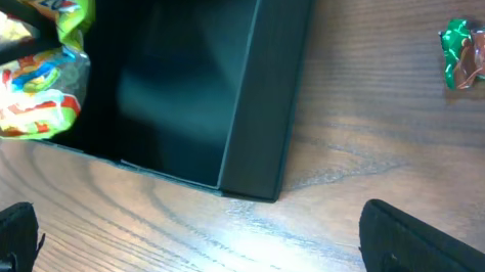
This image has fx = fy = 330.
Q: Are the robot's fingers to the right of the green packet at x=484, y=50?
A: no
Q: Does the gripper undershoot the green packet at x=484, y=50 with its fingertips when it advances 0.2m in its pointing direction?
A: no
